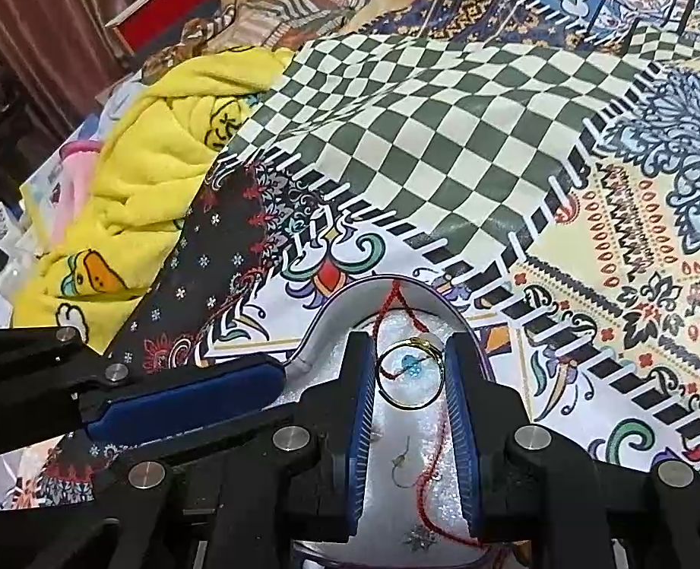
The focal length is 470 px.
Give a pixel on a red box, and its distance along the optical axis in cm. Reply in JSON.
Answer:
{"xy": [165, 8], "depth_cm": 93.1}

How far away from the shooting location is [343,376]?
0.338 feet

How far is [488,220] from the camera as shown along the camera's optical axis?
185mm

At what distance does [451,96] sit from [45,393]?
0.661 feet

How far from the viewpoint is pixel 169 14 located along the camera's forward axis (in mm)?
943

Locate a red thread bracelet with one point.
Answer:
(418,324)

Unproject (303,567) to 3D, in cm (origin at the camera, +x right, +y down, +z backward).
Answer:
(-1.9, 10.3, -14.8)

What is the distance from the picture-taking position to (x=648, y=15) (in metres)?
0.319

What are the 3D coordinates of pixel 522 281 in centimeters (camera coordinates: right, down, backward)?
(6.6, 0.0, -17.2)

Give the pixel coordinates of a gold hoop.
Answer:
(408, 400)

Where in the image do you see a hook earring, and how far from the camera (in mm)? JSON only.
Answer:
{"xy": [402, 464], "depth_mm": 140}

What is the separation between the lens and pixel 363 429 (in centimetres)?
9.0

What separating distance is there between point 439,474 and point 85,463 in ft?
0.671

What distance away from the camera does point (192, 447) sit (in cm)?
10.2

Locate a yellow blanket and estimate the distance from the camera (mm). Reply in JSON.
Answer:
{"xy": [150, 171], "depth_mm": 411}

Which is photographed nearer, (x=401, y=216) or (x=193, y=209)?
(x=401, y=216)

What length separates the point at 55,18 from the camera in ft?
3.888

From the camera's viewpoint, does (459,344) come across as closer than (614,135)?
Yes

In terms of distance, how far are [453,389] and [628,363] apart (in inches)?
3.31

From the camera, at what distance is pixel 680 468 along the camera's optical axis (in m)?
0.063

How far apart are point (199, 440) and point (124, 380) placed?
3.2 centimetres

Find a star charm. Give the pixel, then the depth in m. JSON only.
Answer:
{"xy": [420, 540], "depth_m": 0.123}
